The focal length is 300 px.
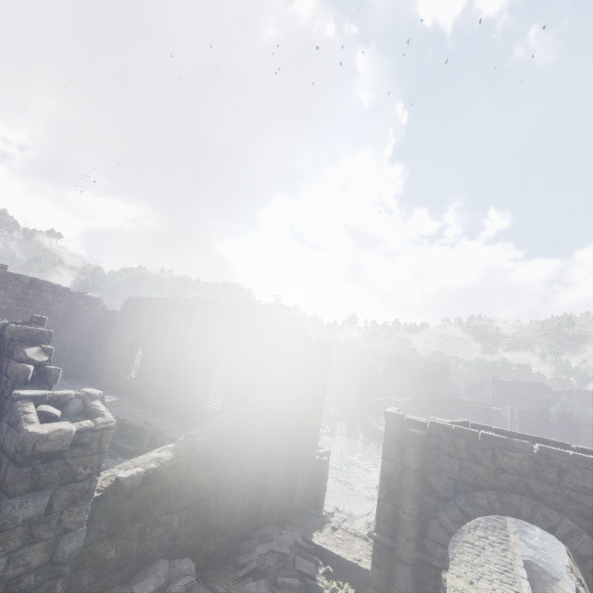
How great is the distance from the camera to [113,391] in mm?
20750

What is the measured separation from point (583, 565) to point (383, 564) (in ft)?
17.2

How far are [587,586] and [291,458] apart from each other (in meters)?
9.25

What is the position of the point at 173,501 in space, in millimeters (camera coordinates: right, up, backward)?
(-3143, -5254, -7590)

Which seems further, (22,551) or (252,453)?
(252,453)

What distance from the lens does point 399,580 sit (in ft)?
28.5

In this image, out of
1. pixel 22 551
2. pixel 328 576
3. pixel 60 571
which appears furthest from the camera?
pixel 328 576

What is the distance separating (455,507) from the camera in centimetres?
870

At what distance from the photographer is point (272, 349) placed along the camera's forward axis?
14953 millimetres

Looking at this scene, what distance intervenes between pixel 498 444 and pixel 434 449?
1.80m

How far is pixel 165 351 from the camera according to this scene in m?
18.8

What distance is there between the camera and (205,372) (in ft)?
55.4

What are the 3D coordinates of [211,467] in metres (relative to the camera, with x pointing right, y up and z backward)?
(-2.49, -5.03, -8.72)

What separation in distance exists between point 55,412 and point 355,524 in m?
18.0

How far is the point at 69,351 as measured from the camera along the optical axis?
73.2ft

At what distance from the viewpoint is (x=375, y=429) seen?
128 feet

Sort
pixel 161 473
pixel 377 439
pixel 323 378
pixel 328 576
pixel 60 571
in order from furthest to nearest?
pixel 377 439 → pixel 323 378 → pixel 328 576 → pixel 161 473 → pixel 60 571

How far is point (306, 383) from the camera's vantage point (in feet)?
42.7

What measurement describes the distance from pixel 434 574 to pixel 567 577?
60.7 feet

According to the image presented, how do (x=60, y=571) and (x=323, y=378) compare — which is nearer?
(x=60, y=571)

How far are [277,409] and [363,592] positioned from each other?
602 centimetres

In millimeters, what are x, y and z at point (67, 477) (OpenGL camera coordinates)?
(-4109, -3246, -5312)

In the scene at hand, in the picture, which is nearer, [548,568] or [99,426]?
[99,426]
